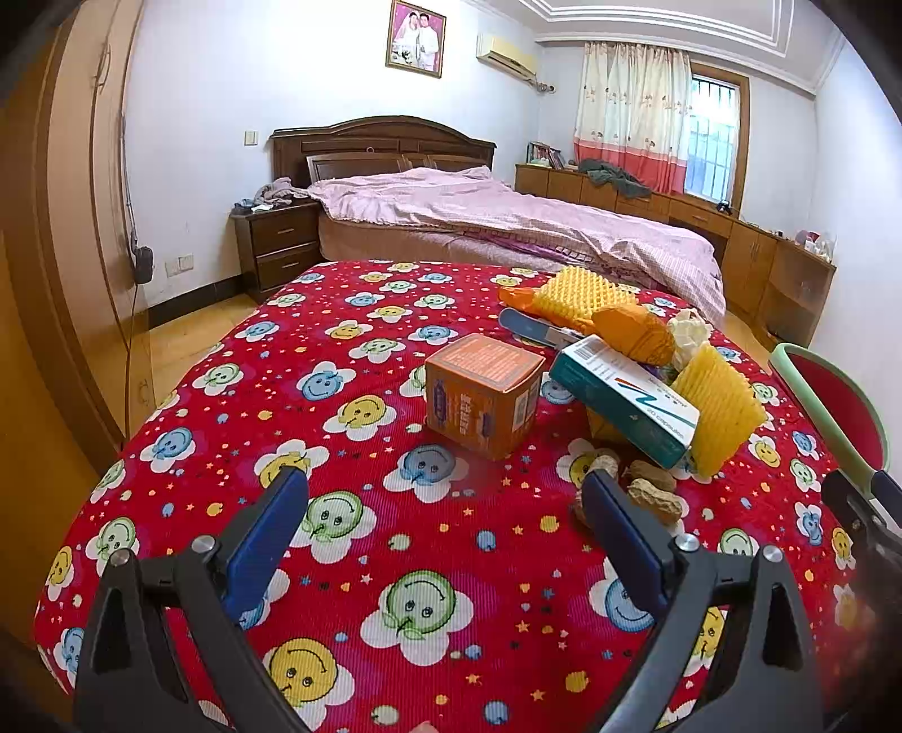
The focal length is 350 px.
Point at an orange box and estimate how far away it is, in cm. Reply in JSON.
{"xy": [483, 383], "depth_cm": 15.6}
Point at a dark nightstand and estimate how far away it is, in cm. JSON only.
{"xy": [280, 240], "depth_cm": 156.8}
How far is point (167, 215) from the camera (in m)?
1.25
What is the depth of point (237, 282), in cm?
176.1
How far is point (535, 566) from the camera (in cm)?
12.3
